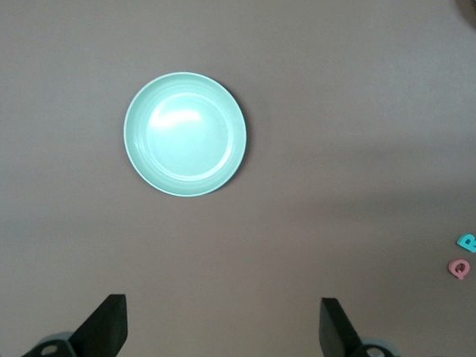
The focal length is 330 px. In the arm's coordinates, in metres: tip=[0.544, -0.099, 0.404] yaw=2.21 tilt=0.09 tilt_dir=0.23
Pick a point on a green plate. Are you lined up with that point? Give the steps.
Green plate: pixel (184, 135)
Going straight down, the gripper lands at: (246, 185)
Offset right in the picture ≈ -0.104 m
Offset up in the picture ≈ 0.087 m
Picture right, in the arm's axes = (cos(yaw), sin(yaw)) = (cos(2.21), sin(2.21)) = (-0.597, 0.803)
Picture up, in the arm's axes = (-sin(yaw), cos(yaw)) = (-0.803, -0.597)
Move = offset right × picture right + offset up × picture up = -0.104 × (-0.597, 0.803) + 0.087 × (-0.803, -0.597) = (-0.008, -0.135) m
New position = tip + move = (0.544, -0.099) + (-0.008, -0.135) = (0.536, -0.234) m
Length of the move = √((-0.008)² + (-0.135)²) = 0.135 m
Lined up (within 0.02 m)? 0.135 ≥ 0.02, so no
